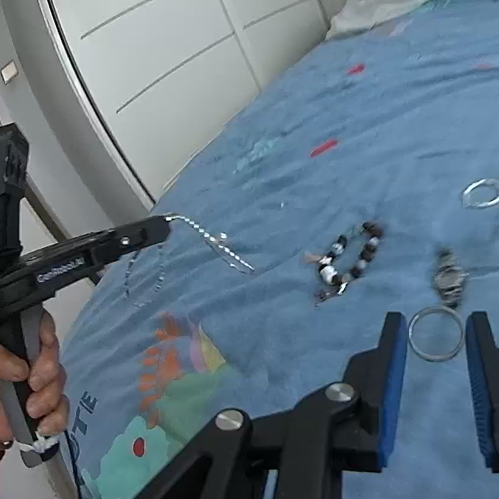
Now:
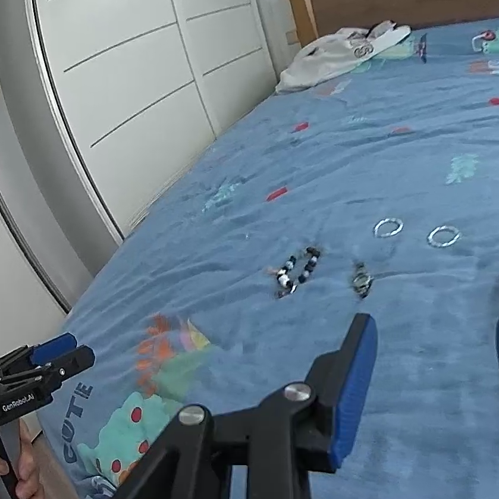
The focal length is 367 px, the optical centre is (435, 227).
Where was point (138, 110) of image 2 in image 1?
[170, 68]
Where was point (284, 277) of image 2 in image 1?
[329, 269]
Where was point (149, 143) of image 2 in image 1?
[184, 102]
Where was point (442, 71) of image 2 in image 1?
out of view
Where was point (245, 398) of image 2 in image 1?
hidden
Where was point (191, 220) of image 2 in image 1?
[219, 185]
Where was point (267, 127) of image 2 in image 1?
[316, 73]
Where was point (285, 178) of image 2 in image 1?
[335, 127]
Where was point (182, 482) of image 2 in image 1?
on the gripper
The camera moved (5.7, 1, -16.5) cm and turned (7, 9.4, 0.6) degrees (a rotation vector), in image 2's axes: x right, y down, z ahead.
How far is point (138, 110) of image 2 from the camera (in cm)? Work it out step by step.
Same point in image 1: (170, 68)
Lens distortion: too large to triangulate
Depth ≈ 100.5 cm
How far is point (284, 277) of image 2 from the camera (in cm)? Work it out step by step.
Same point in image 1: (329, 269)
Lens distortion: too large to triangulate
Depth ≈ 45.8 cm
